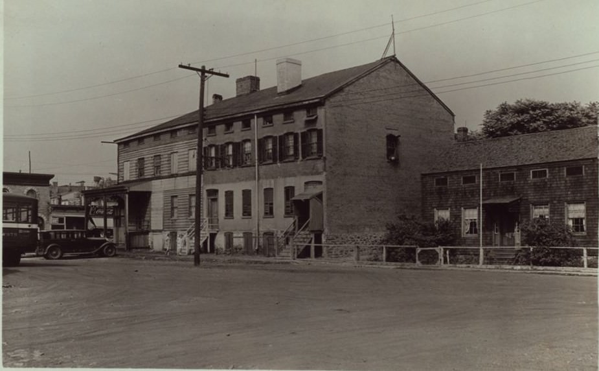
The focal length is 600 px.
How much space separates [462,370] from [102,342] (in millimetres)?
5164

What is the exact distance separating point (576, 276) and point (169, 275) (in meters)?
13.3

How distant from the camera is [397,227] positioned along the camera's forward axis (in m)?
28.4

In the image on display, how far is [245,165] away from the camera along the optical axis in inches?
1449

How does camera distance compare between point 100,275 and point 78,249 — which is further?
point 78,249

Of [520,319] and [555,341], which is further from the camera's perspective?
[520,319]

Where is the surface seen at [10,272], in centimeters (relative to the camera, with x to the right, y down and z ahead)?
(-985, 294, 2025)

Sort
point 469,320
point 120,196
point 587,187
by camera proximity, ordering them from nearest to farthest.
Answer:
1. point 469,320
2. point 587,187
3. point 120,196

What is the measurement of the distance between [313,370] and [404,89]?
29.7m

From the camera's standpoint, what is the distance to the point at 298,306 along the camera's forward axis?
12273 millimetres

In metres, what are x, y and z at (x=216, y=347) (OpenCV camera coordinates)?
(-1.17, 2.28, 8.38)

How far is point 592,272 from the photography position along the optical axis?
1923 cm

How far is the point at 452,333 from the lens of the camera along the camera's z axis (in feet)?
30.3

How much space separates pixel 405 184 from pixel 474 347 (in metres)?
27.2

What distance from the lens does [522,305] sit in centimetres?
1216

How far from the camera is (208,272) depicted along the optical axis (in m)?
22.0

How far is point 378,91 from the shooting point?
33875 mm

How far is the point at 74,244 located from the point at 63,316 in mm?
21830

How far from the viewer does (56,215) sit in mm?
53594

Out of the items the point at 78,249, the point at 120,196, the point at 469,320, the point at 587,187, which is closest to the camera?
the point at 469,320

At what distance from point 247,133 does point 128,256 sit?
10.2 m

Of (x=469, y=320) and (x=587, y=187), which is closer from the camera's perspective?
(x=469, y=320)

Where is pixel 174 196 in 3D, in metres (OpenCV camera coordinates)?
(-8.78, 0.80, 41.81)
